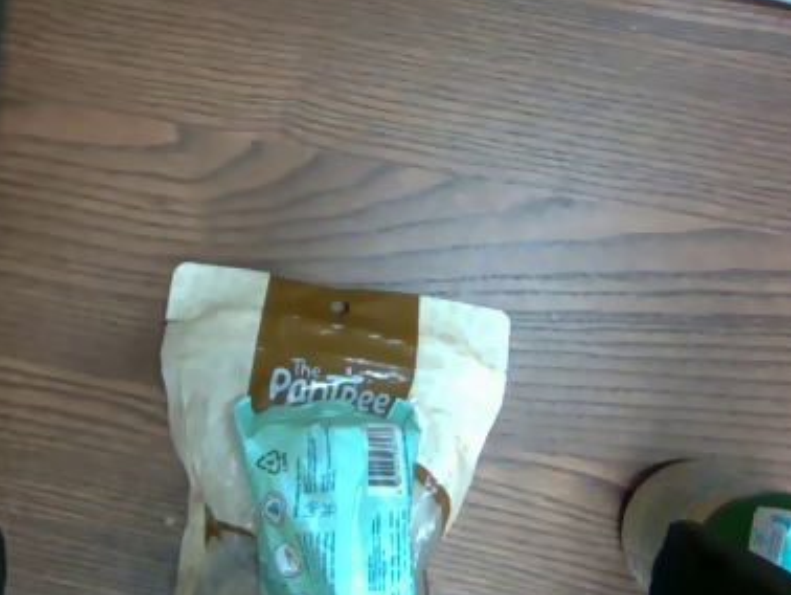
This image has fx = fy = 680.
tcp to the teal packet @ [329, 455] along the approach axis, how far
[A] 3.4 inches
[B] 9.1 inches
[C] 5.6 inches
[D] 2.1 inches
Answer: [C] 5.6 inches
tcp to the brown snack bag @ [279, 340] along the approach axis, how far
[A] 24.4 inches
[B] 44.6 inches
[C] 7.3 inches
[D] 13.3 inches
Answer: [C] 7.3 inches
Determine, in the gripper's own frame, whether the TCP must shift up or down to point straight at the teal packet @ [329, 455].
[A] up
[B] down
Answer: [B] down
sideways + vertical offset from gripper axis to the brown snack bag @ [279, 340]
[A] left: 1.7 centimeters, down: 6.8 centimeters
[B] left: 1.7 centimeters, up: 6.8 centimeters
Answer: [A] left: 1.7 centimeters, down: 6.8 centimeters
